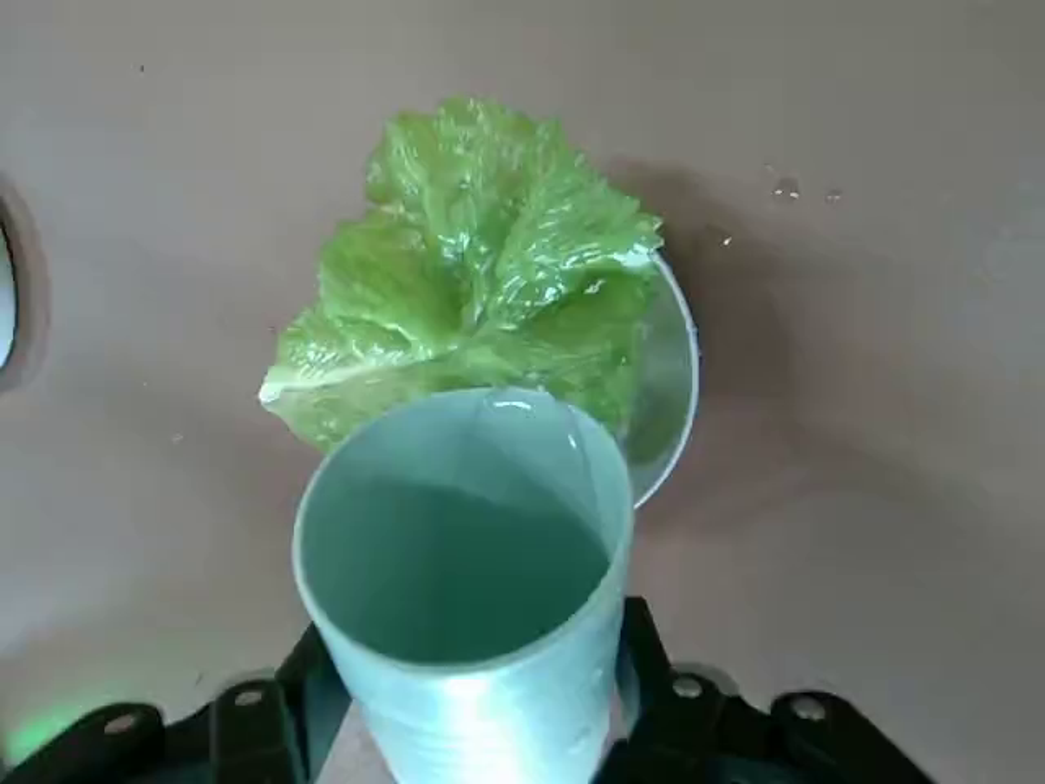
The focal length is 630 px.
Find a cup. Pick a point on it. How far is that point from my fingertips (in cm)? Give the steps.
Where the fingertips would meet: at (489, 616), depth ≈ 15.6 cm
Cup: at (462, 531), depth ≈ 16.6 cm
Ahead = object depth - fingertip depth = 16.6 - 15.6 = 1.0 cm
Right of the fingertips ≈ -0.8 cm
Down from the fingertips ≈ -1.9 cm
Total distance = sqrt(ahead^2 + right^2 + down^2) = sqrt(1.0^2 + (-0.8)^2 + (-1.9)^2) = 2.3 cm
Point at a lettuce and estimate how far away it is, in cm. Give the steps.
Location: (495, 265)
Opposite edges: (323, 248), (635, 349)
Size in the image = sqrt((635 - 323)^2 + (349 - 248)^2) = 328 px
True size ≈ 10.9 cm
Depth = focal length * true size / size in the image = 630 * 10.9 / 328 = 20.9 cm
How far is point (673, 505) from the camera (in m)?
0.247
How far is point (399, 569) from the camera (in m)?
0.159
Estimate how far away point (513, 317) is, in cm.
21.4
